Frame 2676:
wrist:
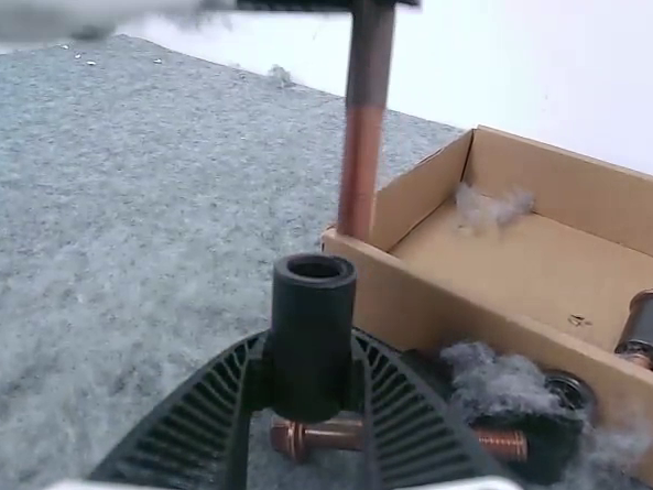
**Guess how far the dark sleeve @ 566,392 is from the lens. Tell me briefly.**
Close to 0.145 m.

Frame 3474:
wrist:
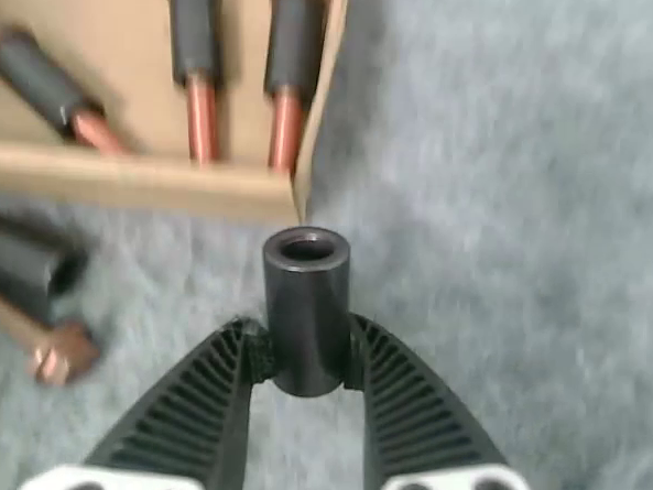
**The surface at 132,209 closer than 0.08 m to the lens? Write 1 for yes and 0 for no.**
0

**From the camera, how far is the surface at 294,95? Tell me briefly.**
The camera is 0.167 m from the surface at 294,95.

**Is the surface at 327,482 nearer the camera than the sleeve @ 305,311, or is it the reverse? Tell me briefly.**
The sleeve @ 305,311 is closer to the camera.

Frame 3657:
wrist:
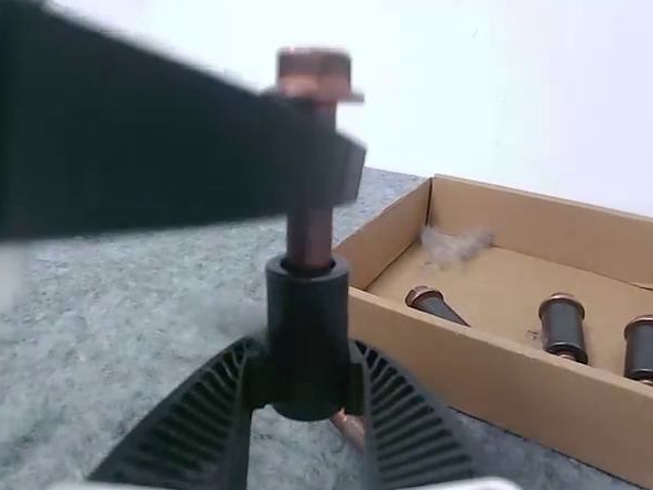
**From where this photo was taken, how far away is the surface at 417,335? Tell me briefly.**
0.196 m, roughly.

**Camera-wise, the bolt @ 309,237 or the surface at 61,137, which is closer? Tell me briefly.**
The closer one is the surface at 61,137.

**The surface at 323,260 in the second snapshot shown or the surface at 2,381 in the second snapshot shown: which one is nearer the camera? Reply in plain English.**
Going with the surface at 323,260 in the second snapshot shown.

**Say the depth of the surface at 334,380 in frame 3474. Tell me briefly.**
0.120 m.

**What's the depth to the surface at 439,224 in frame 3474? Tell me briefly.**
The depth is 0.173 m.

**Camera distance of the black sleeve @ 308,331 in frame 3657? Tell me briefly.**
Close to 0.108 m.

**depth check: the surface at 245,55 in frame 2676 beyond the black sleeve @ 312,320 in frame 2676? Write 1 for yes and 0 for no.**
1

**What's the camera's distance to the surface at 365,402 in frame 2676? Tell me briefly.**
Approximately 0.099 m.

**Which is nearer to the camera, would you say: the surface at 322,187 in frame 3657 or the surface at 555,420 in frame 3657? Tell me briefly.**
The nearer one is the surface at 322,187 in frame 3657.

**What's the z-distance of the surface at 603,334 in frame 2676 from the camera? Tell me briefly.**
About 0.214 m from the camera.

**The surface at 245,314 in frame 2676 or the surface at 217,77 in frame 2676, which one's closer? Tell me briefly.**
the surface at 245,314 in frame 2676

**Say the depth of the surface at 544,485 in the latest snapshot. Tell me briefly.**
Close to 0.174 m.

